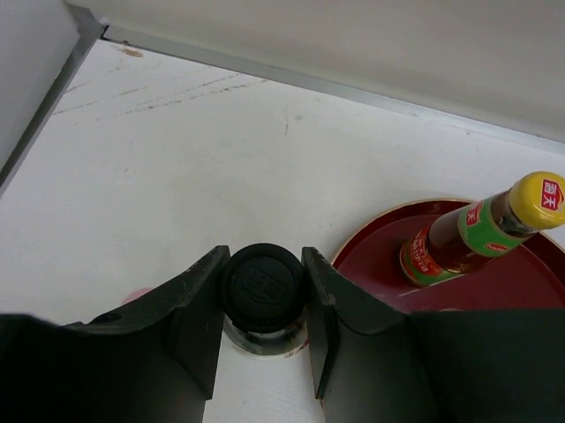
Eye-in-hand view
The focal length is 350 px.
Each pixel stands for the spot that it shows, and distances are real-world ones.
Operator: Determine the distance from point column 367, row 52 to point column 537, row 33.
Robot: approximately 0.166 meters
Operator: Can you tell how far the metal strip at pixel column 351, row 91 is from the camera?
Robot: approximately 0.454 meters
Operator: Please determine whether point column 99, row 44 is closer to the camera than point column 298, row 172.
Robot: no
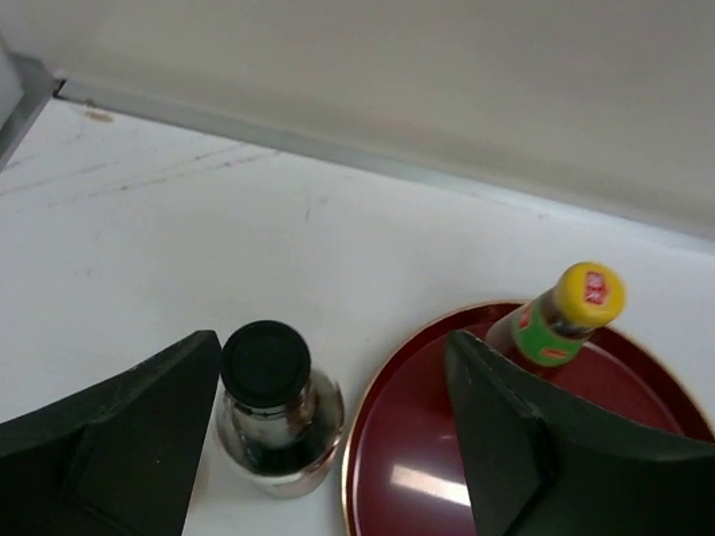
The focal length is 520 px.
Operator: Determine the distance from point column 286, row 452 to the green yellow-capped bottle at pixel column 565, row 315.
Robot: approximately 0.156 meters
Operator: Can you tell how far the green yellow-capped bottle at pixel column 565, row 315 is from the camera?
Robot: approximately 0.270 meters
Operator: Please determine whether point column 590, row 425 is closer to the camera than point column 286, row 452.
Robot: yes
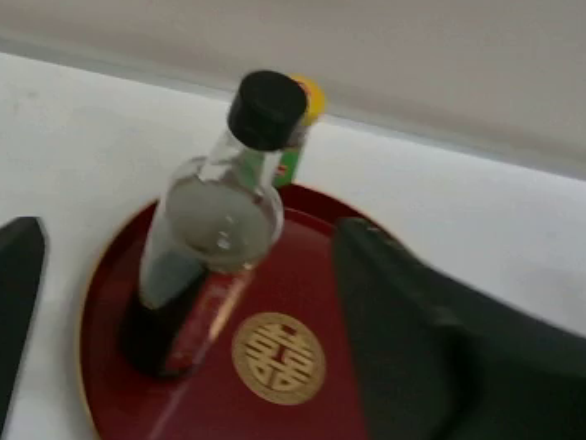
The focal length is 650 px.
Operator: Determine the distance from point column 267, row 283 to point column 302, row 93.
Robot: approximately 0.263 meters
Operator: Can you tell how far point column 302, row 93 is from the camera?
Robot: approximately 0.278 meters
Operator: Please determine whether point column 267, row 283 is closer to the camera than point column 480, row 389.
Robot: no
